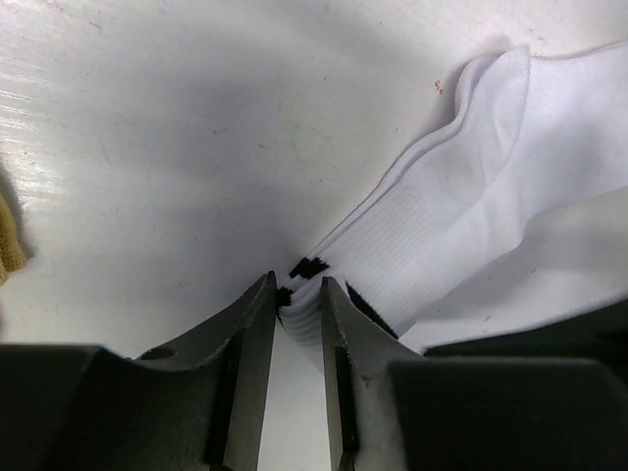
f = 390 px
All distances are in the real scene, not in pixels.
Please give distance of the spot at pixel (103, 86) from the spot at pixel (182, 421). 9.3 centimeters
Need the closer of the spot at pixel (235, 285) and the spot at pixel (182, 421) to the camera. the spot at pixel (182, 421)
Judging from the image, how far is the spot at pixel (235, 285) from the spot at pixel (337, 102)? 7.8 centimeters
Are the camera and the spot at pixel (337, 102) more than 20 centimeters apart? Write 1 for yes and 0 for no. 0
